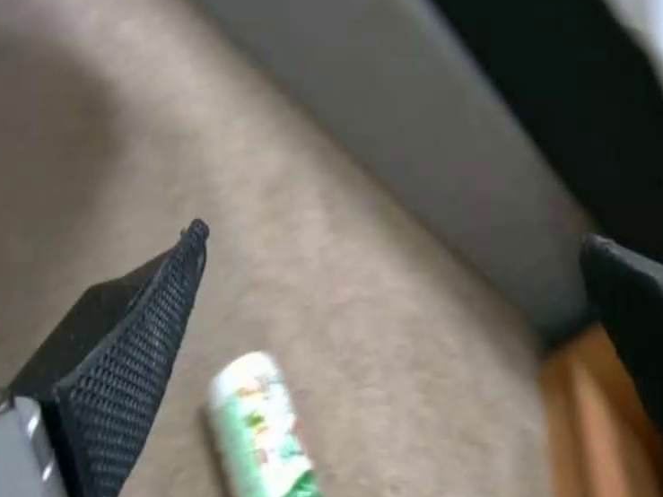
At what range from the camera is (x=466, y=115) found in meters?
0.531

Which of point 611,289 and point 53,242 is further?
point 53,242

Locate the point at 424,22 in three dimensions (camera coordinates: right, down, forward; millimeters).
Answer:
(102, -186, 470)

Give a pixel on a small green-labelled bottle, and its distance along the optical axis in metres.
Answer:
[266, 443], 0.286 metres

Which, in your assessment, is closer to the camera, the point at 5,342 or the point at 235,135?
the point at 5,342

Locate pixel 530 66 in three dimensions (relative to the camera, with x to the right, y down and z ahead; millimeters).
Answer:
(208, -143, 438)

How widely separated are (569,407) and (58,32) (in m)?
0.696

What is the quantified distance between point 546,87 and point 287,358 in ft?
1.111

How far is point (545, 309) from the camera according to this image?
71.4 centimetres

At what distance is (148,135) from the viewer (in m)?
0.401

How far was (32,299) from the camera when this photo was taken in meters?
0.284

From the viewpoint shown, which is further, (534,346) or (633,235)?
(534,346)

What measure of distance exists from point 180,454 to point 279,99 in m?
0.359

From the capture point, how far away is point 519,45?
0.430m

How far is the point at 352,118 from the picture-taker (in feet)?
1.863

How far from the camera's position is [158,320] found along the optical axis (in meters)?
0.099

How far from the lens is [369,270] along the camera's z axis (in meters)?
0.518

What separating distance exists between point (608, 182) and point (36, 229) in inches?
21.67
